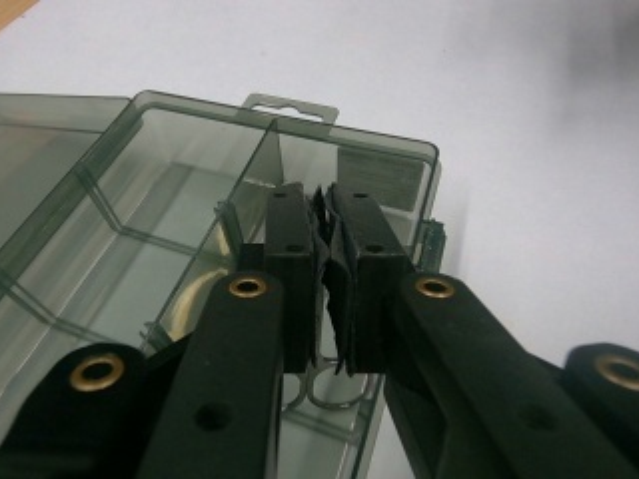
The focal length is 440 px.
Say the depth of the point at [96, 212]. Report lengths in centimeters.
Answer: Its depth is about 17.8 centimeters.
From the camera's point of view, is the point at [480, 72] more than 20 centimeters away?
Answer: Yes
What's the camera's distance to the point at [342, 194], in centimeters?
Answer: 11.0 centimeters.
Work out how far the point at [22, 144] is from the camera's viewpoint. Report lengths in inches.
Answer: I'd estimate 8.6 inches.
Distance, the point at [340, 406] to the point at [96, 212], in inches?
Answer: approx 5.0 inches
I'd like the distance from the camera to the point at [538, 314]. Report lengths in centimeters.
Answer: It's roughly 16.7 centimeters from the lens.
